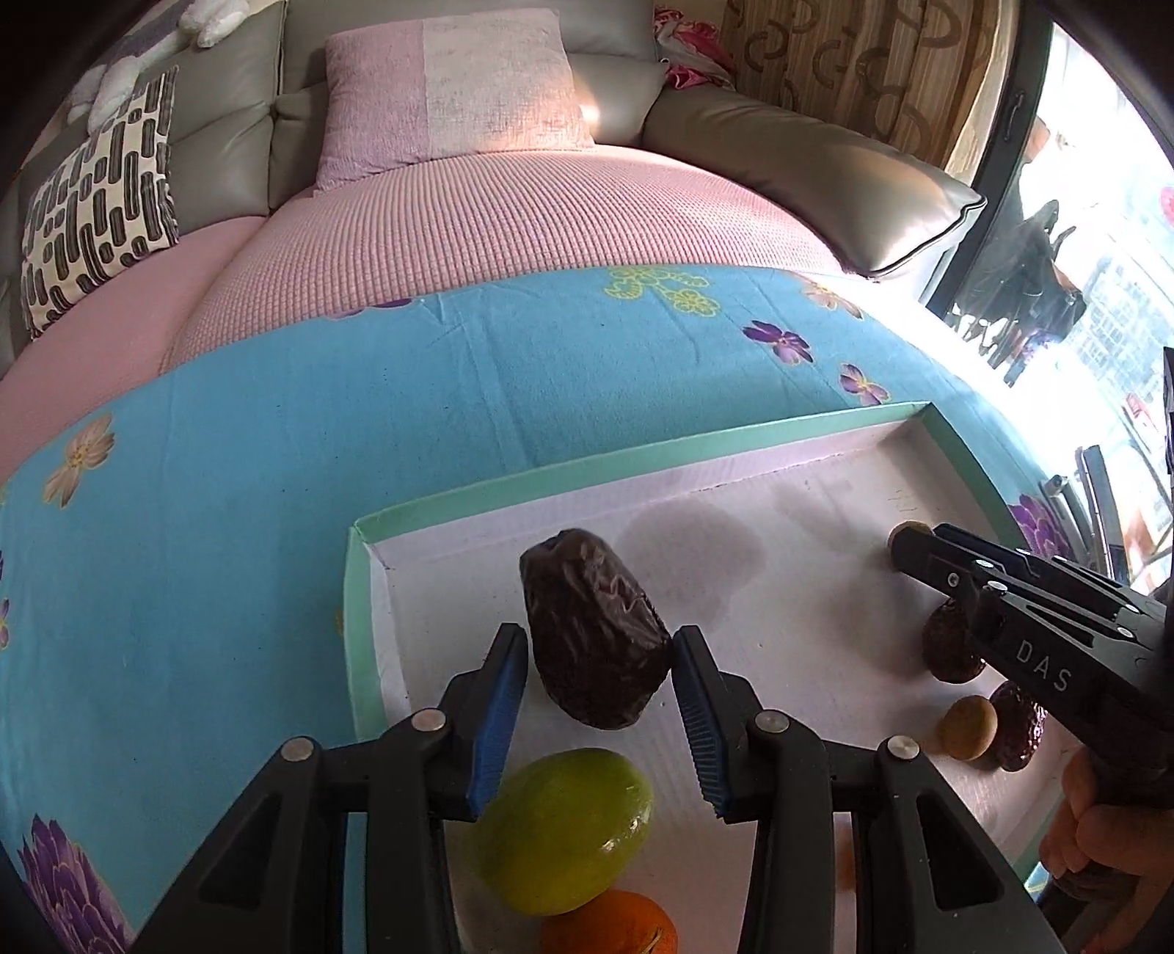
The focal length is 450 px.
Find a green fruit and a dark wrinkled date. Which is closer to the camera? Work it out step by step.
Green fruit: at (560, 829), depth ≈ 8.1 cm
Dark wrinkled date: at (596, 634), depth ≈ 10.2 cm
Compare the depths: 8.1 < 10.2
Closer to the camera: green fruit
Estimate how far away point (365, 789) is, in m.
0.06
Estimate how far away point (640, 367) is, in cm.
22.2
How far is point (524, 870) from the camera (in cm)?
7.5
